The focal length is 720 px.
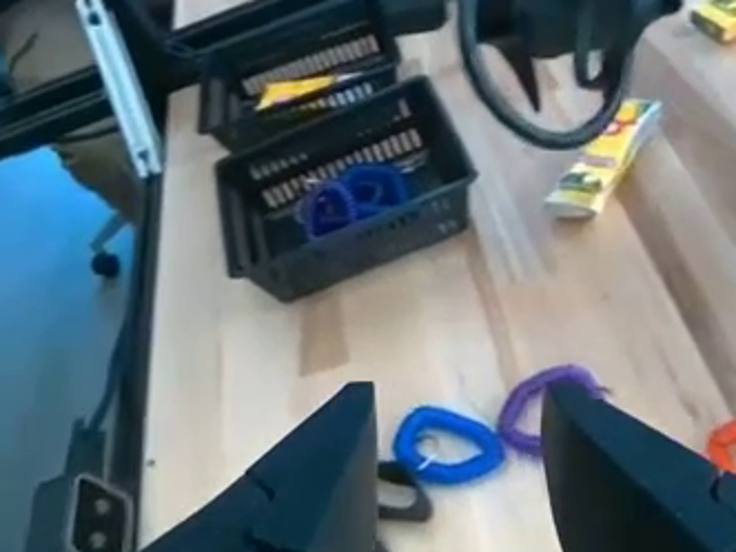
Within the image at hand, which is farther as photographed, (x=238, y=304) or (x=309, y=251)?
(x=238, y=304)

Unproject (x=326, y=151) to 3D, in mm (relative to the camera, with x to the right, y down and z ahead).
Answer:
(-28, -86, 501)

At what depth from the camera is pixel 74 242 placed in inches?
80.98

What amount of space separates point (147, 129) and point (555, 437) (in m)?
0.580

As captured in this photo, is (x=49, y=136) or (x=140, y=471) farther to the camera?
(x=49, y=136)

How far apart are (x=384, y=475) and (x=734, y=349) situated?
7.38 inches

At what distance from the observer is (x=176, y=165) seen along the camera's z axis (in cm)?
60.9

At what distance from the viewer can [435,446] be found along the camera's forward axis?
37.1 cm

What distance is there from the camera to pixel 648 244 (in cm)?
40.4

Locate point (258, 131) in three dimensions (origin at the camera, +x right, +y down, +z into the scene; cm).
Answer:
(-8.0, -10.7, 53.8)

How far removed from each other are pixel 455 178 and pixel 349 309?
4.16 inches

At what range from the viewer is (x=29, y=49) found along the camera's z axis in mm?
1362

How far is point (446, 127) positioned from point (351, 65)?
0.605 ft

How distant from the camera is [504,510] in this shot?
340mm

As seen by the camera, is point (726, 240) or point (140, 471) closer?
point (726, 240)

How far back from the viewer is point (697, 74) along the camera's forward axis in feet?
1.548

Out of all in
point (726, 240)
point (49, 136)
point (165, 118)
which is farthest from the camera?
point (49, 136)

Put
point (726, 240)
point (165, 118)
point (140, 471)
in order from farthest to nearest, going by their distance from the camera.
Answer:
point (165, 118) > point (140, 471) > point (726, 240)

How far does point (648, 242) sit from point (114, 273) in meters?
1.712

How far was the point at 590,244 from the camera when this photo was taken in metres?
0.418

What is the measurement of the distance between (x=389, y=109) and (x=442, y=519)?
0.272 metres

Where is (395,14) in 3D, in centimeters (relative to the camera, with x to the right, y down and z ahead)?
(1.4, -12.8, 35.2)

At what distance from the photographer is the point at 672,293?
37.9cm
